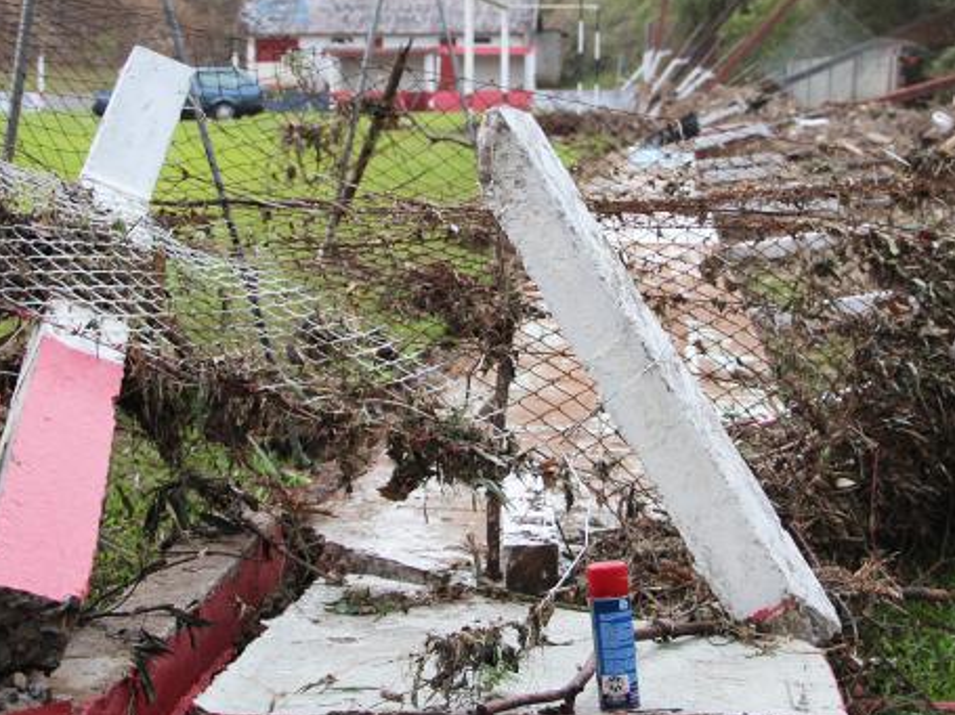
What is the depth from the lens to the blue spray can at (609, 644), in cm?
271.9
